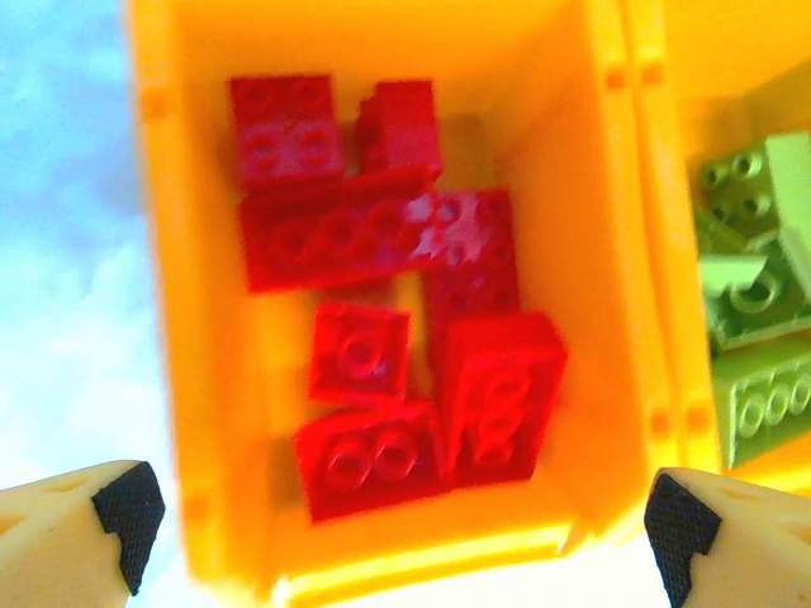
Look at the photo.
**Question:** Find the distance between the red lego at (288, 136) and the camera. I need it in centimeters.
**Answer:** It's 14.9 centimeters away.

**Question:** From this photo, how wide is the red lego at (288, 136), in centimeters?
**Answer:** That'd be about 3.0 centimeters.

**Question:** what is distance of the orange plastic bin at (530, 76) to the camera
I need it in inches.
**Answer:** Around 6.2 inches.

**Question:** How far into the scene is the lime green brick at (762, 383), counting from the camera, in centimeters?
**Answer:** About 17.6 centimeters.

